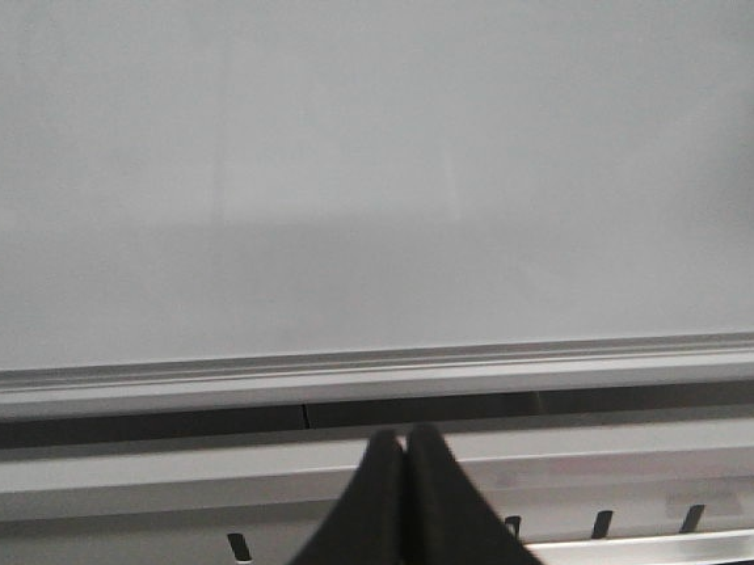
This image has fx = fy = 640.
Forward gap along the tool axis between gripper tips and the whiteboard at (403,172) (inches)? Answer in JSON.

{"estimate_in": 5.5}

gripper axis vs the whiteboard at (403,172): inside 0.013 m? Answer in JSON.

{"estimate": false}

